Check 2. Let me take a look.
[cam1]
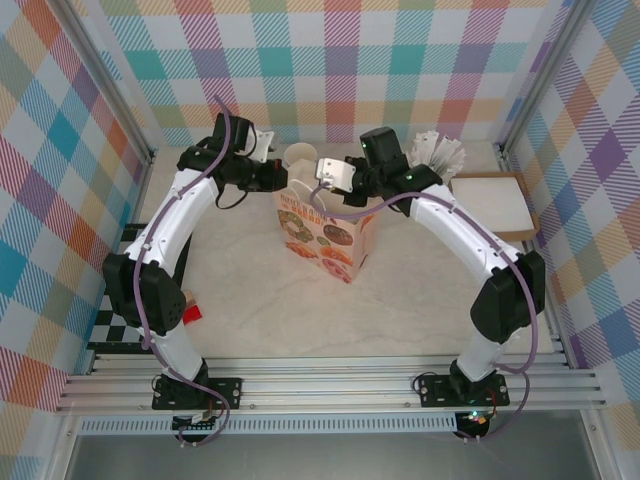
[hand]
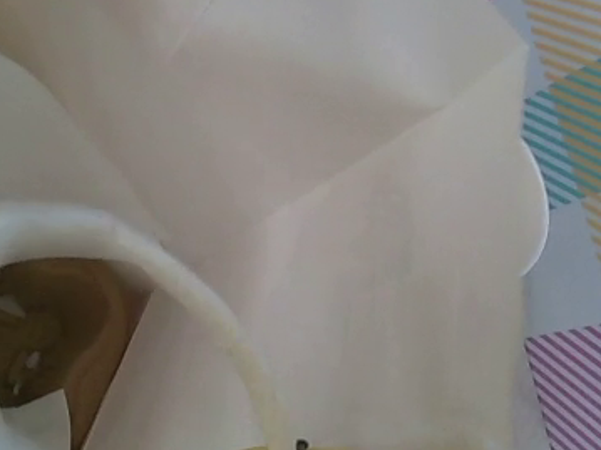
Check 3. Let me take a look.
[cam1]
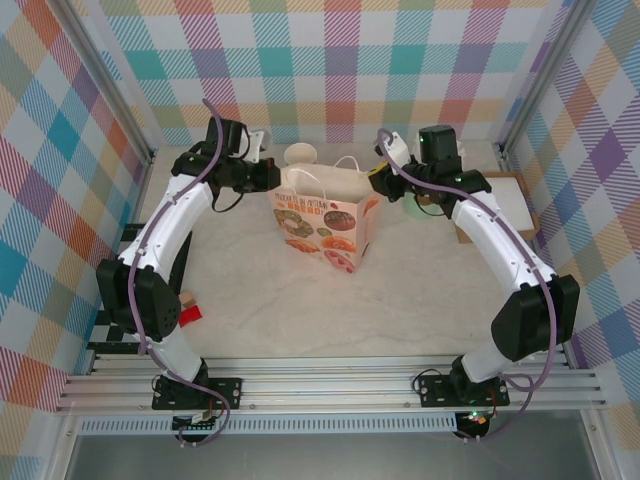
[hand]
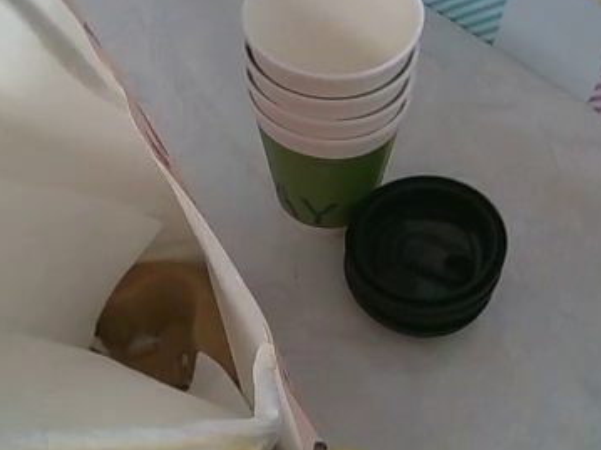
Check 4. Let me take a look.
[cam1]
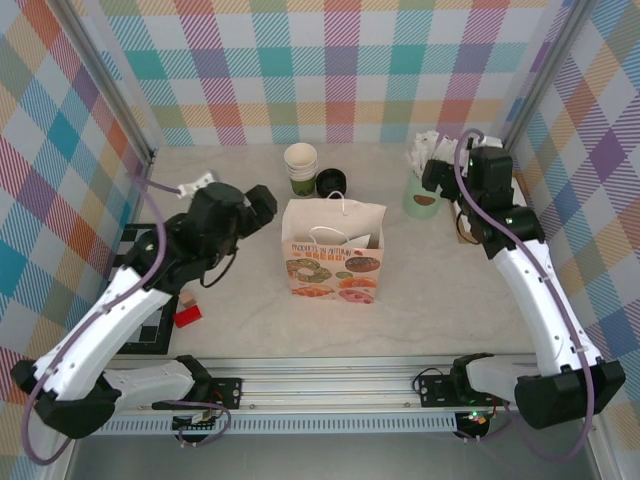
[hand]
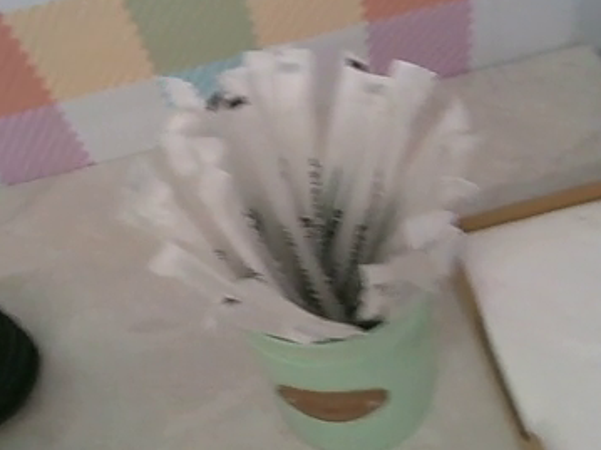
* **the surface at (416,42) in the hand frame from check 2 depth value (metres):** 0.133
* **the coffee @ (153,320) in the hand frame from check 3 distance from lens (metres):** 0.356
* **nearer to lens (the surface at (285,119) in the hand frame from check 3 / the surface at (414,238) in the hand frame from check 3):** surface at (285,119) in the hand frame from check 3
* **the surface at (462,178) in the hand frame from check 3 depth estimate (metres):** 0.459
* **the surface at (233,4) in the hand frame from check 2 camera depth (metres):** 0.142
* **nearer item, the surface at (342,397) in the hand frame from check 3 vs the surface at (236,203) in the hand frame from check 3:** surface at (342,397) in the hand frame from check 3
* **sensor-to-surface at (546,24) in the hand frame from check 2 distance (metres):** 0.487
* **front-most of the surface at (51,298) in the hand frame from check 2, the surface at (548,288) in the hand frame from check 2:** surface at (51,298) in the hand frame from check 2
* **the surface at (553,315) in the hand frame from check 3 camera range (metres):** 0.402
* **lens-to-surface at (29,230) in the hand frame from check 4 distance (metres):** 0.570
